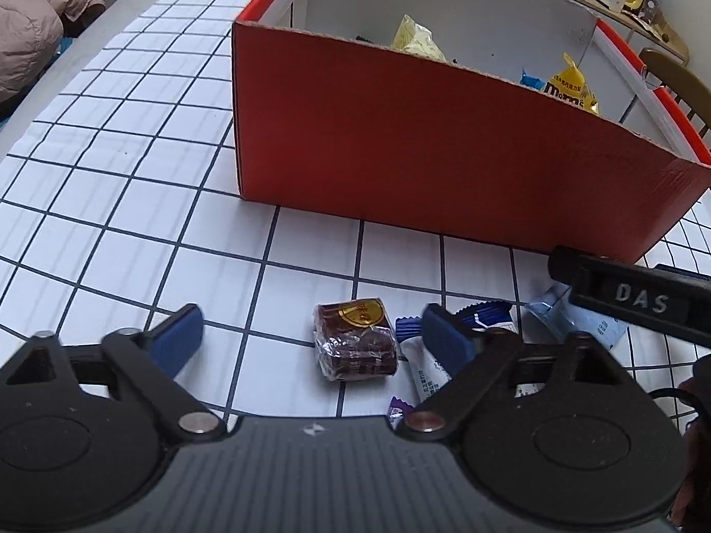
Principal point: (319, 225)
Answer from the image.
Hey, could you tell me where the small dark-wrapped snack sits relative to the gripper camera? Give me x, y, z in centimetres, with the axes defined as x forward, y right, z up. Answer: [14.5, 1.7, -4.8]
